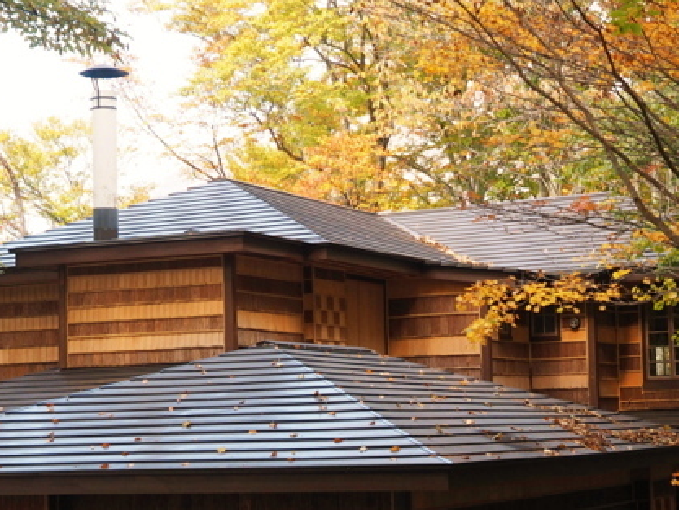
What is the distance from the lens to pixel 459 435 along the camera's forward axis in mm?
12670

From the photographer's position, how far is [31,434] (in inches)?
544

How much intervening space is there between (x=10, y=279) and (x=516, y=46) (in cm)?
1083

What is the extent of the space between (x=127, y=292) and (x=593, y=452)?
24.5 feet

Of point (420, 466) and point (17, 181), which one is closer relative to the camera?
point (420, 466)

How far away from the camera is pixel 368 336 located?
2131 centimetres

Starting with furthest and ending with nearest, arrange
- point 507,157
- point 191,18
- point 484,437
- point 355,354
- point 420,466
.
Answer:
1. point 191,18
2. point 507,157
3. point 355,354
4. point 484,437
5. point 420,466

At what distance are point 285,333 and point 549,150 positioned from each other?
4741 mm

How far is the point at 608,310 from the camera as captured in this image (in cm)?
2396

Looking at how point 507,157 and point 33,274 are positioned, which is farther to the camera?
point 507,157

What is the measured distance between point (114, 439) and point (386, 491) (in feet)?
10.9

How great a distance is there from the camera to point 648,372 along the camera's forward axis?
2381cm

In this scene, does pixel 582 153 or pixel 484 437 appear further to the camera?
pixel 582 153

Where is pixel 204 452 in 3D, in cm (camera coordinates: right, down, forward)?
(-138, 202, 1229)

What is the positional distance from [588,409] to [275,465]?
25.4 feet

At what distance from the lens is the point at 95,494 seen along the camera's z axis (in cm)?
1308

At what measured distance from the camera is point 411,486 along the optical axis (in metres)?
11.1

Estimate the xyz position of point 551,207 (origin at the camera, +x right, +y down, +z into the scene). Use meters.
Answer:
(4.34, -0.96, 24.67)

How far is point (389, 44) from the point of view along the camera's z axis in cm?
2753

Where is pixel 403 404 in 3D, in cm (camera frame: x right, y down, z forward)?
(73, 171, 1365)

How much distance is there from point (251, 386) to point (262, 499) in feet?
6.42

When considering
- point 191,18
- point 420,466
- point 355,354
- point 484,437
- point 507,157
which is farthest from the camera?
point 191,18

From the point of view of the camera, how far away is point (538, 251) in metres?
24.6
